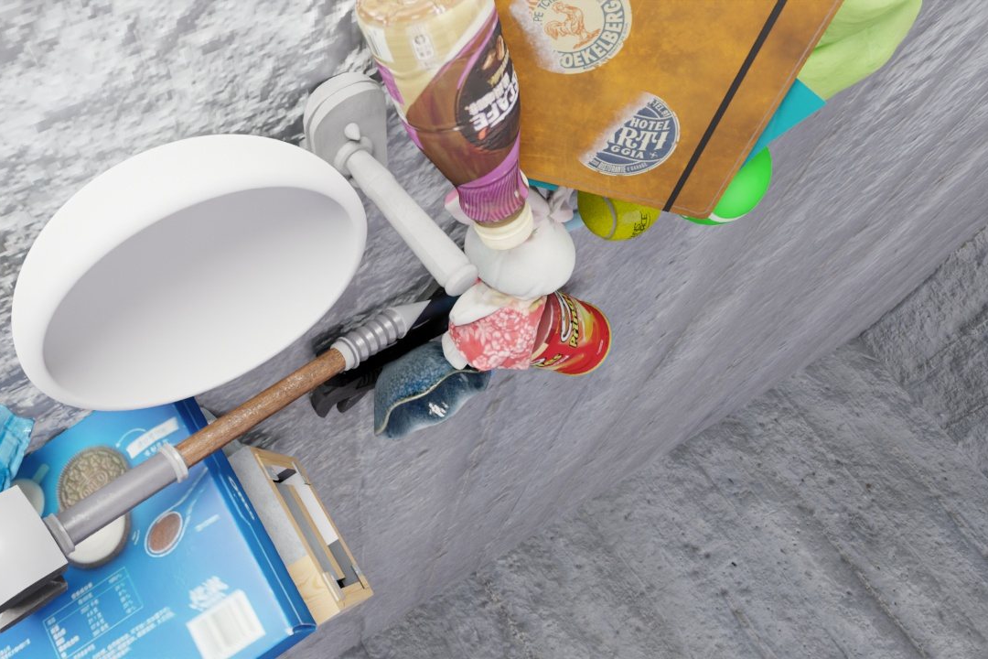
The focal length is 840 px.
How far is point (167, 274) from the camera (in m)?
0.385
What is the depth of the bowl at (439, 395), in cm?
71.6
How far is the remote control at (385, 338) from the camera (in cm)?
67.3
